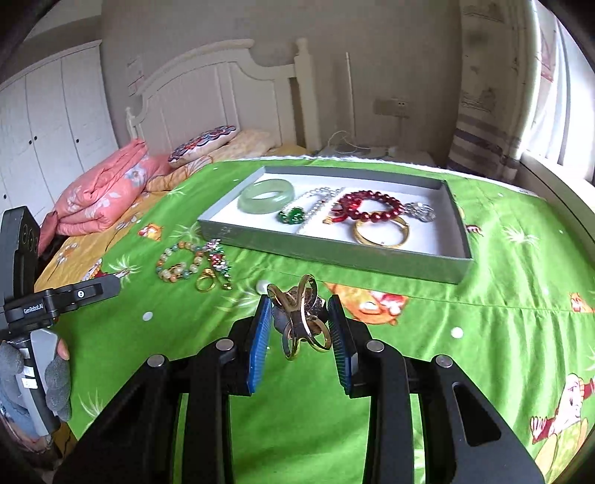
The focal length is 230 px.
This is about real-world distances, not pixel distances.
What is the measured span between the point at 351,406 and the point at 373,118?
1.082 m

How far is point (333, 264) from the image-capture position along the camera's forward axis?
212mm

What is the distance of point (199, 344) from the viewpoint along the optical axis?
0.528 feet

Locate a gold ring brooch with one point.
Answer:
[301,320]

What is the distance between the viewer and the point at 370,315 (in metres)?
0.166

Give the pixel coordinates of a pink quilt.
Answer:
(100, 197)

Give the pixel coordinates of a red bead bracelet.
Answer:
(370,204)

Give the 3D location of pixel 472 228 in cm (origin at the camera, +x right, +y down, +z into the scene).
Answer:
(21.3, -2.1, 22.3)

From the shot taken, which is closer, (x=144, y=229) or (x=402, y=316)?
(x=402, y=316)

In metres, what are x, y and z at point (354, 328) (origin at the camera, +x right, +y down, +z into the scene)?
(0.023, 0.034, 0.089)

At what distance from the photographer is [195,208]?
34.6 centimetres

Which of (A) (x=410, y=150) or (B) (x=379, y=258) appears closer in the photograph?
(B) (x=379, y=258)

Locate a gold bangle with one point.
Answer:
(381, 231)

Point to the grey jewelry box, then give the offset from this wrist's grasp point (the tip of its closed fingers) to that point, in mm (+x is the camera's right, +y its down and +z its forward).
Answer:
[334, 253], offset (31, -30, 73)

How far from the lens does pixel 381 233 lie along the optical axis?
0.238 meters

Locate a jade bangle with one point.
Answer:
[266,195]

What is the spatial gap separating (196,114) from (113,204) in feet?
2.403

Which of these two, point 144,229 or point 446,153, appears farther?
point 446,153

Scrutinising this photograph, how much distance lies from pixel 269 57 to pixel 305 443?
4.189 ft

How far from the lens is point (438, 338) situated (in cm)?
13.8

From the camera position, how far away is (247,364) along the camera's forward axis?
0.070 meters

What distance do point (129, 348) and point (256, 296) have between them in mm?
139

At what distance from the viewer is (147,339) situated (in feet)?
0.541
